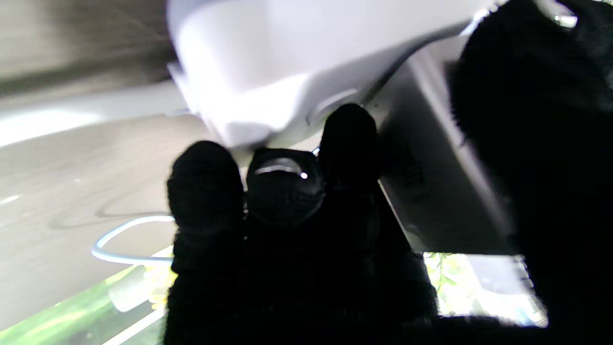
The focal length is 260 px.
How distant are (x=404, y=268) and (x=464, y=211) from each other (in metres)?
0.034

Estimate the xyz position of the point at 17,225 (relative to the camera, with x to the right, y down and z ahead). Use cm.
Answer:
(-11.2, 2.1, 9.7)

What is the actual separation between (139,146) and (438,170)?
3.97 inches

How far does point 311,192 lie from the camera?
0.226 ft

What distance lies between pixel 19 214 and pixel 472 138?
14.9cm

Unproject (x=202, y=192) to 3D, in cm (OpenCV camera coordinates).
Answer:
(-2.9, 0.6, 6.9)

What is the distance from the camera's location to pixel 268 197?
6.8 centimetres

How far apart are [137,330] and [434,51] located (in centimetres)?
50.8

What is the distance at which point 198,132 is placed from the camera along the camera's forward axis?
0.108 m

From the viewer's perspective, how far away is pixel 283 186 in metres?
0.068

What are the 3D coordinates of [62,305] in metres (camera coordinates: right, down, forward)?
(-0.342, 0.184, 0.351)

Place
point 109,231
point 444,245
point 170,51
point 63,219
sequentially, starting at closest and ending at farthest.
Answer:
point 170,51 → point 444,245 → point 63,219 → point 109,231

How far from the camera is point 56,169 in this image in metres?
0.080

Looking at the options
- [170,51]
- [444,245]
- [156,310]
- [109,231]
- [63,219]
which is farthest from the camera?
[156,310]

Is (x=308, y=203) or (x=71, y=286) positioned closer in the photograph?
(x=308, y=203)

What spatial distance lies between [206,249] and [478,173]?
75 mm

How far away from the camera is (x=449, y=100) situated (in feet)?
0.228

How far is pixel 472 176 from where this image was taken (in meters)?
0.068

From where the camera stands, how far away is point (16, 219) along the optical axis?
9.2 cm

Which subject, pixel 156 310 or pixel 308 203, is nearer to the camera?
pixel 308 203

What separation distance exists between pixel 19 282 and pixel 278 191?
211 millimetres

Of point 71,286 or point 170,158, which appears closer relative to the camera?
point 170,158

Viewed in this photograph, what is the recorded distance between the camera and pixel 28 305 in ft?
0.784
